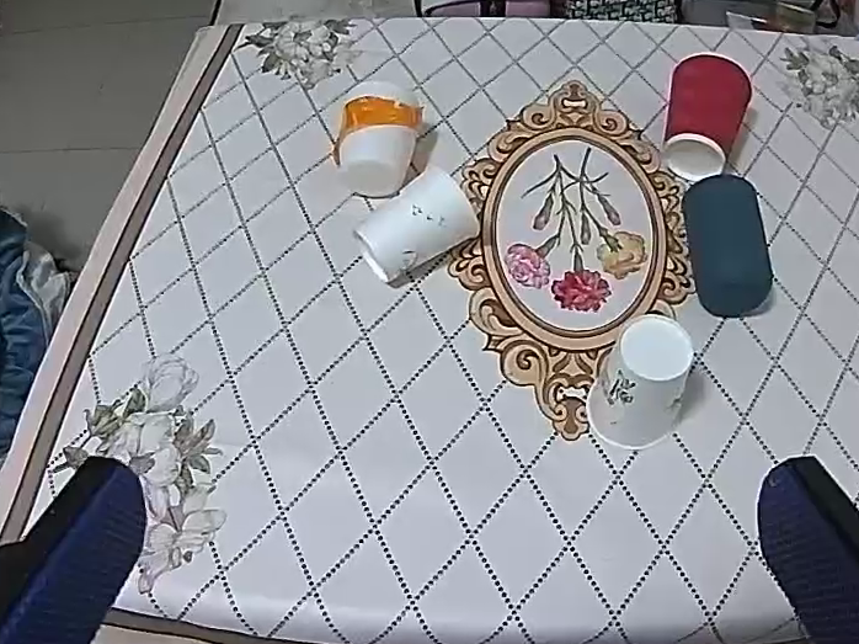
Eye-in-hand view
Query: Which lies at a shorter distance from the camera: the red cup at [704, 116] or the dark teal cup at [729, 245]?
Result: dark teal cup
Query: I'd like to know which is nearer the camera: the patterned table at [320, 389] or the white paper cup at [643, 381].
Result: white paper cup
Query: What's the distance from my viewpoint to the orange-banded cup at [378, 140] (centimeters)? Just the number.
Result: 68.1
Query: What gripper opening do I need for the white paper cup at [643, 381] (centimeters)? Just the number.
Result: 6.2
